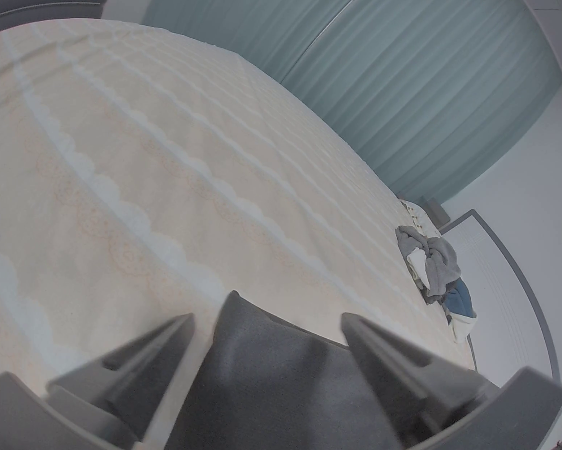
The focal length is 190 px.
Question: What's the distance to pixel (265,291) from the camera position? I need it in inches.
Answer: 5.0

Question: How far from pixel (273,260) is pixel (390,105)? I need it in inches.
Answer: 60.8

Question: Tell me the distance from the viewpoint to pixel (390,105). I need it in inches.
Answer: 44.0

